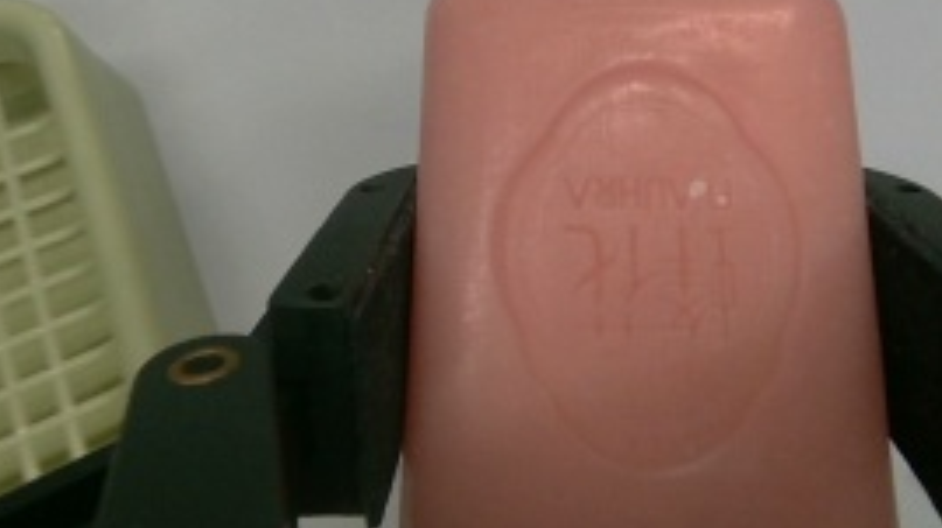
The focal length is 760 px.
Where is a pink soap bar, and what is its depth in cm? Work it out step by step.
Pixel: (649, 449)
Opposite edges: (418, 279), (870, 279)
Span in the image = 870 − 418 = 452 px
True span ≈ 4.9 cm
Depth = focal length × true span ÷ span in the image = 760 × 4.9 ÷ 452 = 8.2 cm
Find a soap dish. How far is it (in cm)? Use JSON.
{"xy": [5, 281], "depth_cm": 15.9}
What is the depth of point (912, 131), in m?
0.196
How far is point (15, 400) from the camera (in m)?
0.150
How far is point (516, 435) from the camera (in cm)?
7.6
